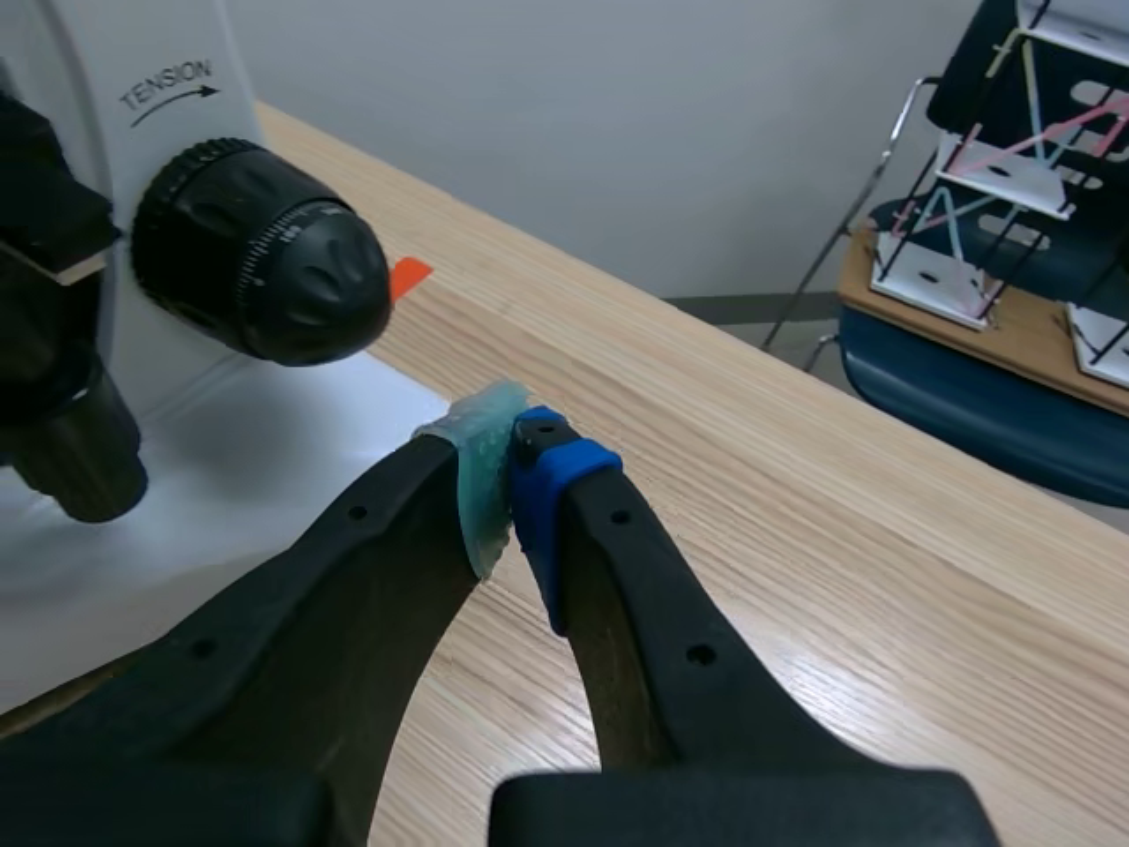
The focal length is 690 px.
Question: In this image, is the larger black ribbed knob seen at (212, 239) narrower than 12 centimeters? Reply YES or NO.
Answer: YES

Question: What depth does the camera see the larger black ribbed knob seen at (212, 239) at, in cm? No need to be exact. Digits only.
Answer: 17

